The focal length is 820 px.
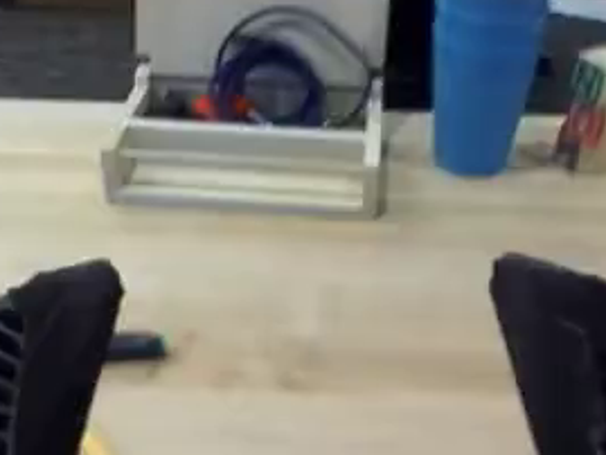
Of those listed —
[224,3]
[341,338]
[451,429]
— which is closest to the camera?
[451,429]

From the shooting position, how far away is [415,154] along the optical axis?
62.3 cm

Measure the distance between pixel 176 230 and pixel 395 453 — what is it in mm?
217

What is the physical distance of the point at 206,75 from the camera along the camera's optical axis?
24.13 inches

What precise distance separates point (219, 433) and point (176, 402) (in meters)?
0.030

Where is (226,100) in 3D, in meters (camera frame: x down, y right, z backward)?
(-0.091, -0.055, -0.589)

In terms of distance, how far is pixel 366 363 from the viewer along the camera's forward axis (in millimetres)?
440

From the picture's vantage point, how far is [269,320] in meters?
0.467

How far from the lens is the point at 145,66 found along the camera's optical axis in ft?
2.015

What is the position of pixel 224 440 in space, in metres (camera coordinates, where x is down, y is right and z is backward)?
(0.102, -0.038, -0.397)

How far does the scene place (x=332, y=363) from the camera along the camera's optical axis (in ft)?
1.443

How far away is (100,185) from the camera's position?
579 mm

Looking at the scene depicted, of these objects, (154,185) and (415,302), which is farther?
(154,185)

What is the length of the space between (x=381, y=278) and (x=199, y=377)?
0.132 m

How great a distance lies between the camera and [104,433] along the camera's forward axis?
0.400 m

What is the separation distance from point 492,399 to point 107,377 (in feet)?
0.652

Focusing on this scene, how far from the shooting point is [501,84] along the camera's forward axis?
54.5 centimetres

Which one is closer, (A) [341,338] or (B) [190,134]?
(A) [341,338]

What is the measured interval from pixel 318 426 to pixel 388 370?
2.14 inches

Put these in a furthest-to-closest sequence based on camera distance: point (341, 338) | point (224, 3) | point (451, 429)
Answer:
1. point (224, 3)
2. point (341, 338)
3. point (451, 429)

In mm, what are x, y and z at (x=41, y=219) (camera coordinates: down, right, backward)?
(-5, -173, -544)

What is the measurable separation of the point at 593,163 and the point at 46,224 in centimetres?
38.5

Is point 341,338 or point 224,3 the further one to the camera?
point 224,3
